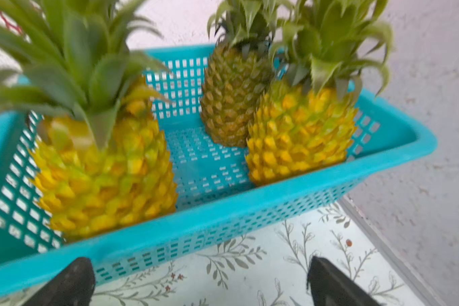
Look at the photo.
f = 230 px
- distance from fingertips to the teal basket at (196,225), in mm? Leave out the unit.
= 29
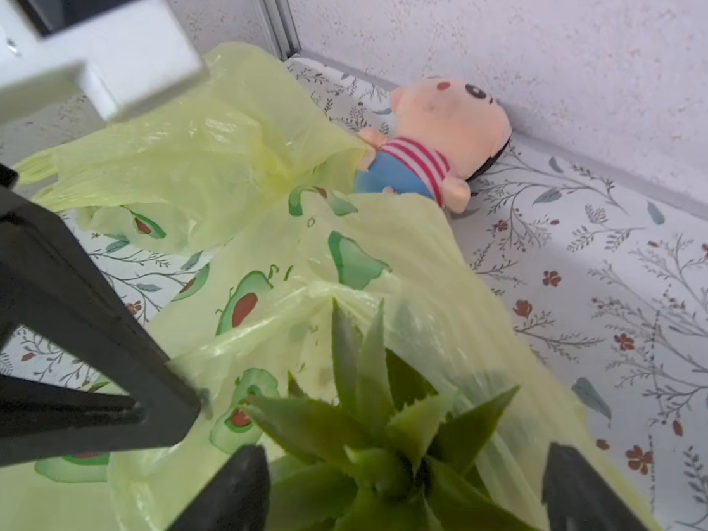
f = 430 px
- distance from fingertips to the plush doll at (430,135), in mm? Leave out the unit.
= 334
